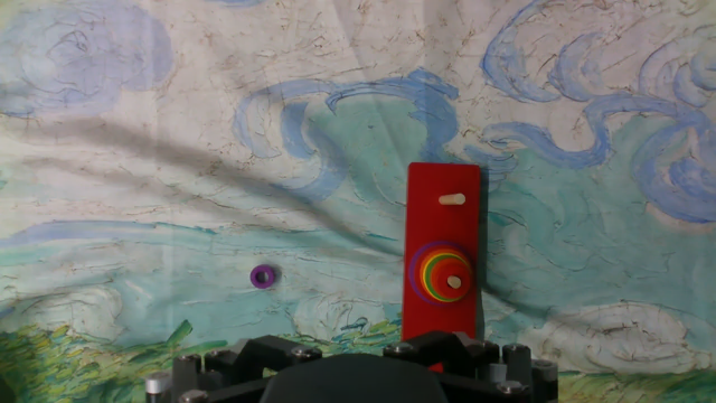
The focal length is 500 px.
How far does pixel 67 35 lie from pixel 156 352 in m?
0.272

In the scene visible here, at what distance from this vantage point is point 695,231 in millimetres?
432

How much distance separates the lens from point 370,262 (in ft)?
1.403

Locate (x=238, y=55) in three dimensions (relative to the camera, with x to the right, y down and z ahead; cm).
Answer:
(-10.2, -11.9, 42.6)

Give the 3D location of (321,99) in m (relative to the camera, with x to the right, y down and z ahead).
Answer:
(-0.033, -0.083, 0.429)

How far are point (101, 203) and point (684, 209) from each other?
1.608 ft

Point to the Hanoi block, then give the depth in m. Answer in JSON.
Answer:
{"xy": [444, 272], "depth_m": 0.385}

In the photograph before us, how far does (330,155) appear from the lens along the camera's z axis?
1.405 feet

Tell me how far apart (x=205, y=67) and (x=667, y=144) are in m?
0.397

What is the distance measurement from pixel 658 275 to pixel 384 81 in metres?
0.286

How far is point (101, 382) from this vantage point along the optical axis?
16.48 inches

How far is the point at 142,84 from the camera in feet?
1.384

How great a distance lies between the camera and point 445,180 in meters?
0.422

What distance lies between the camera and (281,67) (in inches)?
16.84

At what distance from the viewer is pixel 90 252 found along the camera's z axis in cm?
41.9

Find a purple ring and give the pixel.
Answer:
[263, 278]
